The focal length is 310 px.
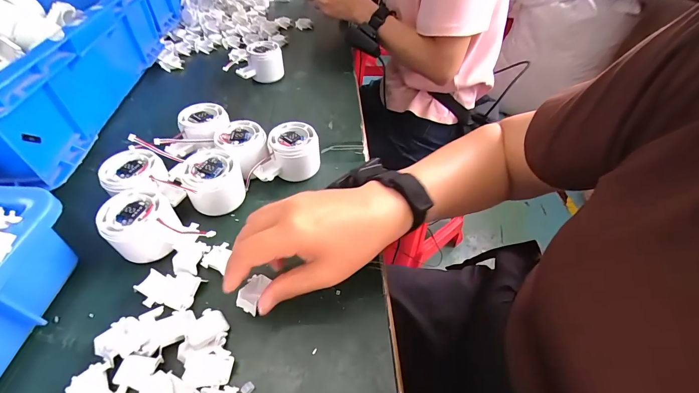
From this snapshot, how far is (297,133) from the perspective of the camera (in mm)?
375

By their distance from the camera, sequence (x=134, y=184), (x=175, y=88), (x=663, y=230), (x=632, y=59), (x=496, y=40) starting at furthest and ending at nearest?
(x=496, y=40), (x=175, y=88), (x=134, y=184), (x=632, y=59), (x=663, y=230)

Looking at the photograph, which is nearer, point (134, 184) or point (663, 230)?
point (663, 230)

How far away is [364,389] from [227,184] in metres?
0.23

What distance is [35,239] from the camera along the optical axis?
10.00 inches

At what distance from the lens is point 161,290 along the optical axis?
10.99 inches

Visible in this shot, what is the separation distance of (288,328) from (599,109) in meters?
0.30

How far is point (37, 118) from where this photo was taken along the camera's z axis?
0.34 meters

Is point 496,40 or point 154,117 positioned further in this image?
point 496,40

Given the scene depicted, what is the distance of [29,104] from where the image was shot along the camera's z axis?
330mm

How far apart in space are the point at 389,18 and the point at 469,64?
0.613ft

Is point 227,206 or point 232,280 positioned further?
point 227,206

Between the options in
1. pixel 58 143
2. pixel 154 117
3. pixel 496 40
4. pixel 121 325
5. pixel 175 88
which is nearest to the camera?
pixel 121 325

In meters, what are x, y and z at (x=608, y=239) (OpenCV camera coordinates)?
(0.169, 0.028, 0.204)

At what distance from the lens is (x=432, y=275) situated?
18.44 inches

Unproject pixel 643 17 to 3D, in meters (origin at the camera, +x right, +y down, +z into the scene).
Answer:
(1.374, -0.838, 1.459)

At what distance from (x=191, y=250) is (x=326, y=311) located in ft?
0.47

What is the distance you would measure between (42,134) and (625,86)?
1.785 ft

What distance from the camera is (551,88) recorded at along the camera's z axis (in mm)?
1538

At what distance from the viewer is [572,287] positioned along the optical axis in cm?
23.6

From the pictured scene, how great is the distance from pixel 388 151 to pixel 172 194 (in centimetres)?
52.8

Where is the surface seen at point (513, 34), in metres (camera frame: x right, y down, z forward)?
(0.923, -0.915, 1.761)

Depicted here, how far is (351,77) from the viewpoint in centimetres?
56.7
